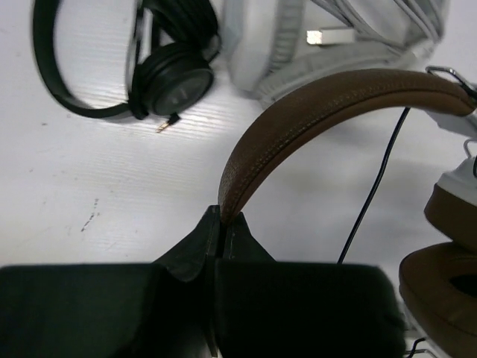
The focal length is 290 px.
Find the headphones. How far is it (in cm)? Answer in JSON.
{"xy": [262, 35], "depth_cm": 20.7}
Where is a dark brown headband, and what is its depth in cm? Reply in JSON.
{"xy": [335, 98], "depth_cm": 10.2}
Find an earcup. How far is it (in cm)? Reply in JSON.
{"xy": [291, 11], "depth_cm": 20.6}
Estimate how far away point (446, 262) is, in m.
0.165
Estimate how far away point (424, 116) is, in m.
0.315
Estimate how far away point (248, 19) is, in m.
0.204
